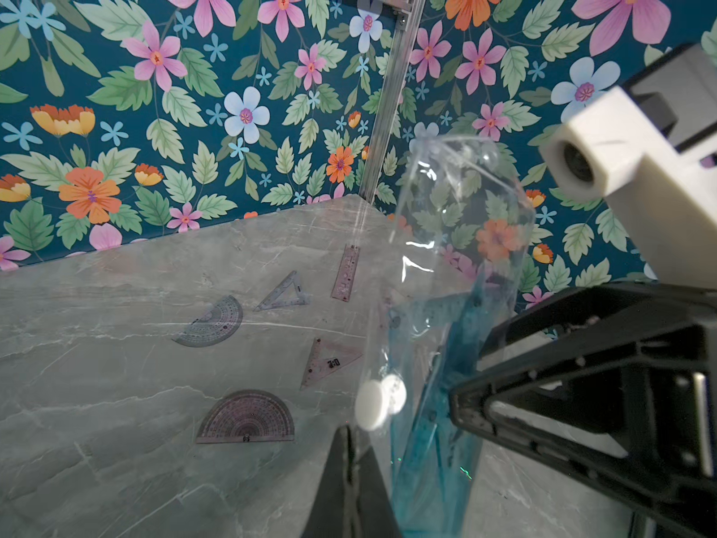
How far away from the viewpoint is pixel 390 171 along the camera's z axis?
80.6cm

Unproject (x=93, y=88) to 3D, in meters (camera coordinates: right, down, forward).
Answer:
(-0.350, -0.224, 0.395)

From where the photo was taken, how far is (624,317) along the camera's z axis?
0.330 feet

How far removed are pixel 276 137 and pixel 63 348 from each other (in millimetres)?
456

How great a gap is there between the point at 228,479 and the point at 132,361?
7.06 inches

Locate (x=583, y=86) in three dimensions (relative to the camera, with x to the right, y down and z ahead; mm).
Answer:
(357, -272, 480)

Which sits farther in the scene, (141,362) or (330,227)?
(330,227)

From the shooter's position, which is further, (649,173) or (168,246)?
(168,246)

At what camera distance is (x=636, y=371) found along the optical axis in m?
0.097

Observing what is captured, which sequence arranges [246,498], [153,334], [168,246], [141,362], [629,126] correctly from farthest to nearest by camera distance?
[168,246]
[153,334]
[141,362]
[246,498]
[629,126]

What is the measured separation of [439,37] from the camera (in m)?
0.618

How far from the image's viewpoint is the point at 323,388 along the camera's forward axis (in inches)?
15.04

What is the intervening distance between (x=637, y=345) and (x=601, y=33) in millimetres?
567

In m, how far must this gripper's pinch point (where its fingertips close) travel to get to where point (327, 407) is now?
0.293

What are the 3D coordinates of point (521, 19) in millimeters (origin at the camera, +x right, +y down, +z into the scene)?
(277, -397, 513)

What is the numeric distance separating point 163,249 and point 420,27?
658 millimetres

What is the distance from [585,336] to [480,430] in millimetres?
50

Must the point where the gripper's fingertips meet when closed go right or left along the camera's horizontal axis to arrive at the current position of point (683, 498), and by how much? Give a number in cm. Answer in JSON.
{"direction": "right", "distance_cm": 10.0}

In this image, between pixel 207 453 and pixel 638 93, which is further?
pixel 207 453

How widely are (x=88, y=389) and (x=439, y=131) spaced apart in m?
0.721

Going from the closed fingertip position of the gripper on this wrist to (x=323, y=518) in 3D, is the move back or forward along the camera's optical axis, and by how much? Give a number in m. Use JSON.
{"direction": "back", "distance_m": 0.034}

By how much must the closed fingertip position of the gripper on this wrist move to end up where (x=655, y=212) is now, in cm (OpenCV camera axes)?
(11.6, -7.2, 2.2)

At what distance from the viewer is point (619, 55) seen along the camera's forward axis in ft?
1.451

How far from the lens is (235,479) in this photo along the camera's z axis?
0.955 ft

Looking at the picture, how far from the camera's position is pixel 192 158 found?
20.46 inches

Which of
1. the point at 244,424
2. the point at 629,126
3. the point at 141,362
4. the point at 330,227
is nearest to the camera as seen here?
the point at 629,126

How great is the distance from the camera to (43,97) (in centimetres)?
37.0
